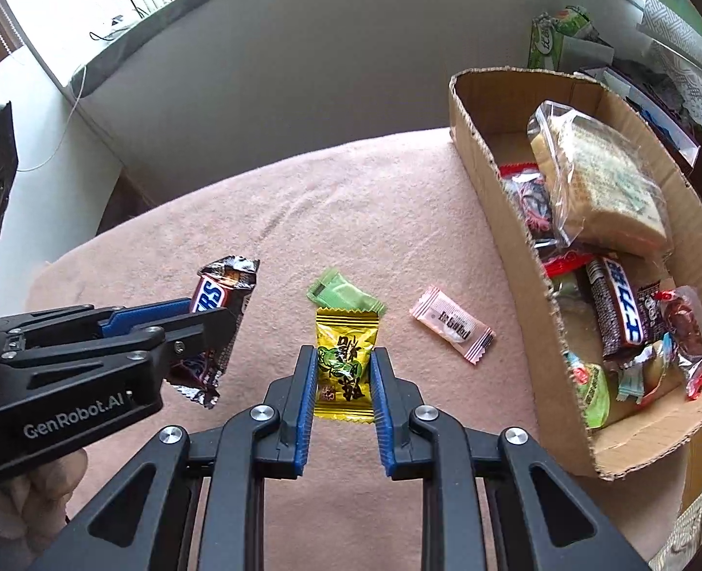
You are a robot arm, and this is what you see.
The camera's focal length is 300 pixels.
pixel of the yellow candy packet ... column 344, row 362
relative depth point column 178, row 262 wrt the green packet seen at column 343, row 297 ... 4.2 centimeters
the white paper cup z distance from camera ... Not in frame
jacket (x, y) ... Jacket not visible
pink-and-white sachet position in the image ... column 452, row 324
point column 297, row 513–point column 106, row 392 distance ... 12.4 centimeters
open cardboard box position in the image ... column 499, row 200
